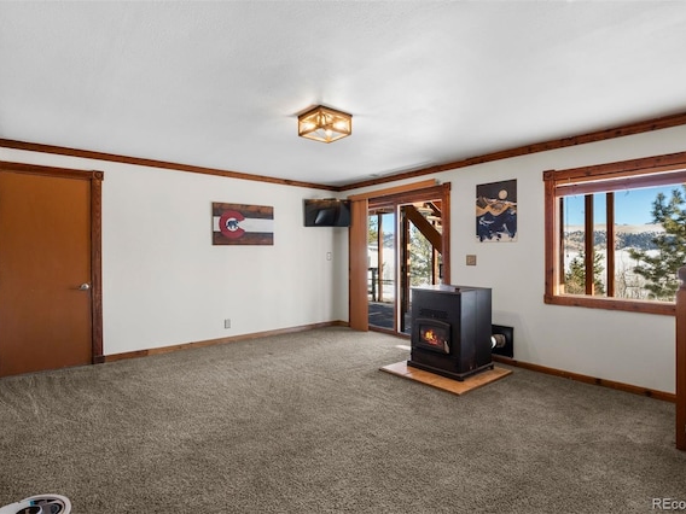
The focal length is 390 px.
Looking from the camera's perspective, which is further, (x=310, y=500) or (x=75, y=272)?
(x=75, y=272)

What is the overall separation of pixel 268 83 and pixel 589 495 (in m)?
3.17

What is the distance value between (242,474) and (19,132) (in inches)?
154

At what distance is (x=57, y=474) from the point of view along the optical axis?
227cm

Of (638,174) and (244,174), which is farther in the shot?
(244,174)

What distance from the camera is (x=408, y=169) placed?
5.58 m

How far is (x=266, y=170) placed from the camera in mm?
5597

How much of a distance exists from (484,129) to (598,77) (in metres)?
1.19

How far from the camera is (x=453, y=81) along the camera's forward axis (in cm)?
271

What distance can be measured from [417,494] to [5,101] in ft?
13.4

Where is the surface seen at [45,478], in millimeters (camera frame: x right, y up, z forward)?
(-1710, -1273, 2234)

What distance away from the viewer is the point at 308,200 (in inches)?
252

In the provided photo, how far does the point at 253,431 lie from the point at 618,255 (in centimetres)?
387

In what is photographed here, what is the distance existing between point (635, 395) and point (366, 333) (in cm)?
351

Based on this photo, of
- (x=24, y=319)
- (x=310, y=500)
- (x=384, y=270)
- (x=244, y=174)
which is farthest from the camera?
(x=384, y=270)

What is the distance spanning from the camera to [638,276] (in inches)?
151

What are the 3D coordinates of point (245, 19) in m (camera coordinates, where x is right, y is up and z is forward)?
(-0.50, 1.22, 2.00)

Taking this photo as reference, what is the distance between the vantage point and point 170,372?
4209mm

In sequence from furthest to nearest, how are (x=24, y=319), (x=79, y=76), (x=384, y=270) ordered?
(x=384, y=270) > (x=24, y=319) > (x=79, y=76)

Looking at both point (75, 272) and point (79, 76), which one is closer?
point (79, 76)

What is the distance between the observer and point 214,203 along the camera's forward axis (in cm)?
546

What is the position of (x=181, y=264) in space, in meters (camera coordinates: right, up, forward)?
(-2.15, -0.10, 5.17)

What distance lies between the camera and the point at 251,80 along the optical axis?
8.79 ft
